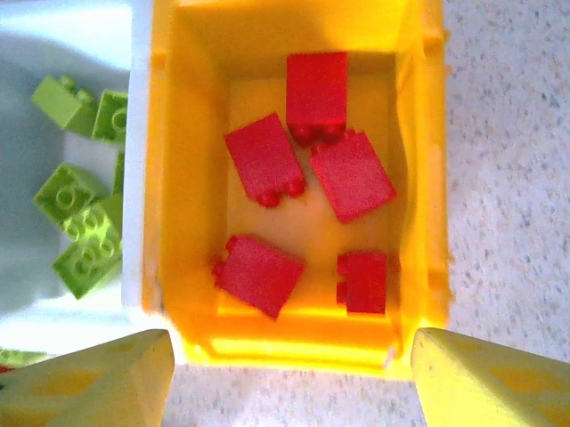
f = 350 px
Input: Estimate the straight-line distance from the gripper tips to the yellow bin at 285,347. Answer in meters.
Output: 0.082 m, roughly.
